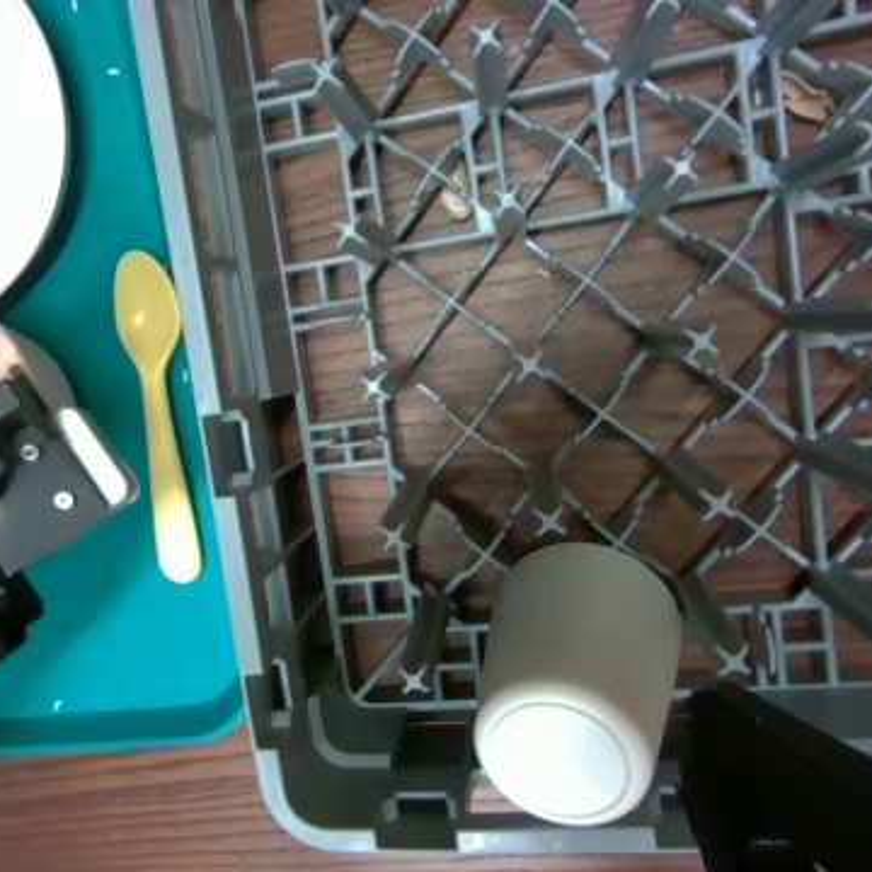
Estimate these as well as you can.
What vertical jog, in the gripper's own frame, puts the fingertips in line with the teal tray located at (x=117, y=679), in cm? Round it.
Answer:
Down by 22 cm.
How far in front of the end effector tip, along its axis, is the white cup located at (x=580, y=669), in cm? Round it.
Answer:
13 cm.
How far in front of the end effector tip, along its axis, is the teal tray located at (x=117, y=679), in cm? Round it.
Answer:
25 cm.
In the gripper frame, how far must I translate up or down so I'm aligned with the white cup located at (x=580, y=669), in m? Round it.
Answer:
Down by 0.10 m.
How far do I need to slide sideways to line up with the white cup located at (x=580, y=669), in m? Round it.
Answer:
Right by 0.08 m.
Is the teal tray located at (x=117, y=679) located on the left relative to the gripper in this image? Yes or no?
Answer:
Yes.
